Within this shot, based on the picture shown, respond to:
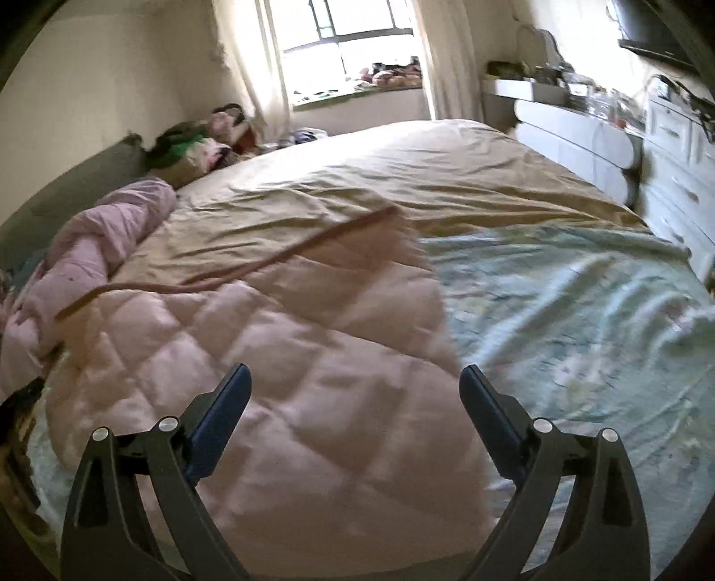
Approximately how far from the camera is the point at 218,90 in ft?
6.040

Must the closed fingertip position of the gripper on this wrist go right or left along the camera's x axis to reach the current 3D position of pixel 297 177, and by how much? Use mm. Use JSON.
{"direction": "left", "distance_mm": 185}

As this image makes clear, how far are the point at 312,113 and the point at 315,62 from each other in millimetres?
811

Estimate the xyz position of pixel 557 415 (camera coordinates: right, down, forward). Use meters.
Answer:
(0.175, 0.106, 0.174)

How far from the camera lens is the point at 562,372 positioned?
0.657 feet

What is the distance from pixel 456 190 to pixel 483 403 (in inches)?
20.34

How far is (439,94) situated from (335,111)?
946 mm

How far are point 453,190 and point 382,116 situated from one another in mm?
2143

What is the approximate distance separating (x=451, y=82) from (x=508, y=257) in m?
2.343

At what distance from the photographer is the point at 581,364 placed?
0.646 ft

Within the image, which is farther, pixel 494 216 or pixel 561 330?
pixel 494 216

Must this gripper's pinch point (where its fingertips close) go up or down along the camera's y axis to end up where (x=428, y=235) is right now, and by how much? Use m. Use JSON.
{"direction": "up", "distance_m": 0.126}

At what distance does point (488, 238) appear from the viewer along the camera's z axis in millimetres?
360

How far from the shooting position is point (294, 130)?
2.147m

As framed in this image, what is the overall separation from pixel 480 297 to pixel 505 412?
247 millimetres

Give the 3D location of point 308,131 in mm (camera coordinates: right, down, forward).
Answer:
(-413, -1395, 2042)

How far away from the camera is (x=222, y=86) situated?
71.42 inches

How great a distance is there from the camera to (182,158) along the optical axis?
1398mm

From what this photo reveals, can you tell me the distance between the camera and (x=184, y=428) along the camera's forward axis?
0.063 m

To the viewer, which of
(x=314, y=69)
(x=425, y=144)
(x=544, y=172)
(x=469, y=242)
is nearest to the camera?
(x=469, y=242)

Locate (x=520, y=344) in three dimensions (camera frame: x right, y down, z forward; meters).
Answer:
(0.165, 0.051, 0.237)

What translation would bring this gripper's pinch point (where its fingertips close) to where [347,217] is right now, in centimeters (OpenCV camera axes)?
(-1.7, -18.1, 37.5)

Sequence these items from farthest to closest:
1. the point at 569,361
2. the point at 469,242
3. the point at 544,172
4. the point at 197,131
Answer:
the point at 197,131
the point at 544,172
the point at 469,242
the point at 569,361

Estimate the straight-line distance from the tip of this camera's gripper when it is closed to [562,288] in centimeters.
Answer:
28.6

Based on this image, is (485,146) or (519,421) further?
(485,146)

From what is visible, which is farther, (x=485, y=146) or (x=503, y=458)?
(x=485, y=146)

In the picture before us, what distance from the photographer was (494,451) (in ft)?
0.228
